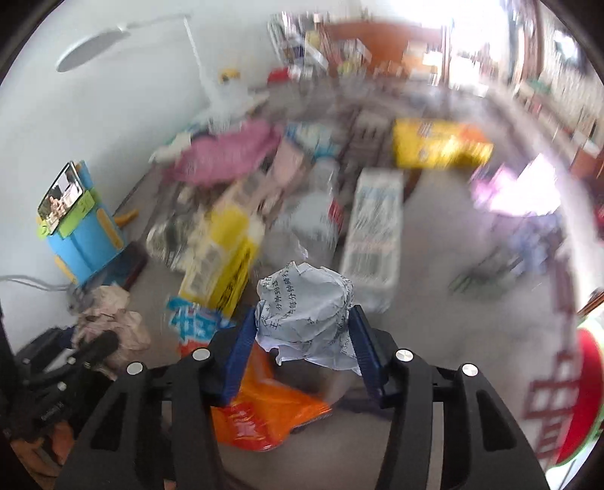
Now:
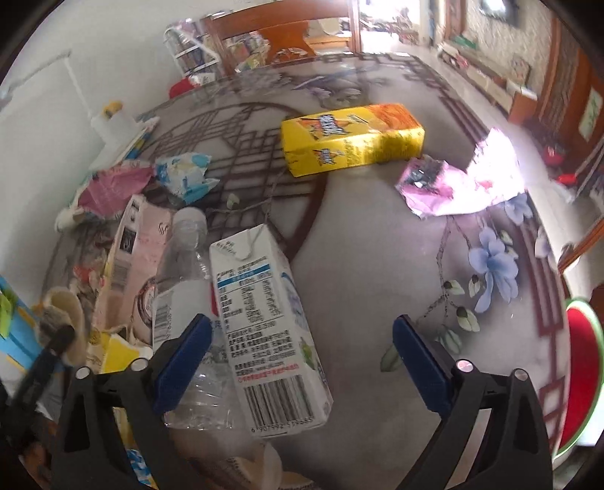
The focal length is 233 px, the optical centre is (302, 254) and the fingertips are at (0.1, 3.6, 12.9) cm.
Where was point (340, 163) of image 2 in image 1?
[431, 161]
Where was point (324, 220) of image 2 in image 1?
[417, 194]
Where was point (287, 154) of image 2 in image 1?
[400, 142]
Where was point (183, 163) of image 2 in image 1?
[312, 128]
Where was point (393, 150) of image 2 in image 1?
[466, 162]
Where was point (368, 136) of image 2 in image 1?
[453, 146]
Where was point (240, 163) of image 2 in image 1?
[356, 142]
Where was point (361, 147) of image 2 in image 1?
[447, 153]
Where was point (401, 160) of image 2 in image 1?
[470, 169]
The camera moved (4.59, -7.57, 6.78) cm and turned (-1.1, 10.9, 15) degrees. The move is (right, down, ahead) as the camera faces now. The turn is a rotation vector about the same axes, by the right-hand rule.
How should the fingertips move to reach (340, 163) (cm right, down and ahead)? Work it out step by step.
In image 1: (431, 161)
Lens distortion: too large to triangulate
Depth ≈ 20.5 cm
Right of the camera ≈ 3.6 cm
Down from the camera ≈ -8.6 cm
From the fingertips = (right, down, depth) − fingertips = (3.6, -8.6, 20.5) − (0.1, 3.6, 12.9) = (3.5, -12.2, 7.6) cm
Between the fingers? no
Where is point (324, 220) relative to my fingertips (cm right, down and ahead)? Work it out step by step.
In image 1: (417, 194)
Lens distortion: too large to triangulate
Depth ≈ 19.0 cm
Right of the camera = (x − centre x) × depth / focal length = (324 − 302) × 19.0 / 233 = 1.8 cm
Down from the camera = (y − centre y) × depth / focal length = (220 − 254) × 19.0 / 233 = -2.8 cm
From the fingertips = (right, down, depth) − fingertips = (1.8, -2.8, 19.0) − (0.1, 3.6, 12.9) = (1.7, -6.4, 6.1) cm
Between the fingers? no
